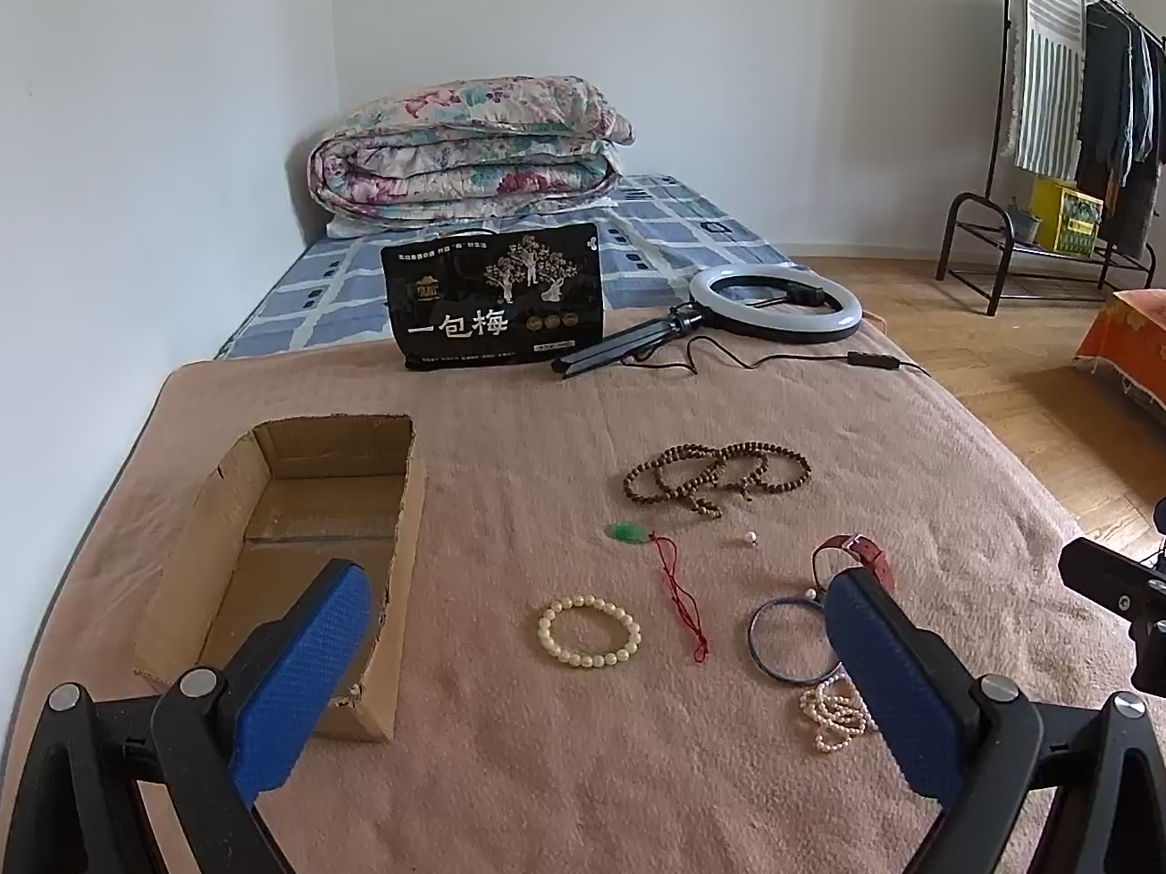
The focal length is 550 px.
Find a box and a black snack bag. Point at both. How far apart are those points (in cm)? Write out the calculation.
Box: at (300, 494), depth ≈ 43.2 cm
Black snack bag: at (479, 297), depth ≈ 57.9 cm
Difference across the image ≈ 23.7 cm
Depth difference = 57.9 - 43.2 = 14.7 cm
Straight-line distance = sqrt(difference across the image^2 + depth difference^2) = sqrt(23.7^2 + 14.7^2) = 27.9 cm
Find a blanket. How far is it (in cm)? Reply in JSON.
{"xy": [499, 147], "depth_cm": 111.7}
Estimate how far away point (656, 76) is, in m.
1.492
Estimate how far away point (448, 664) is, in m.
0.315
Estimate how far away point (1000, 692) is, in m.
0.061
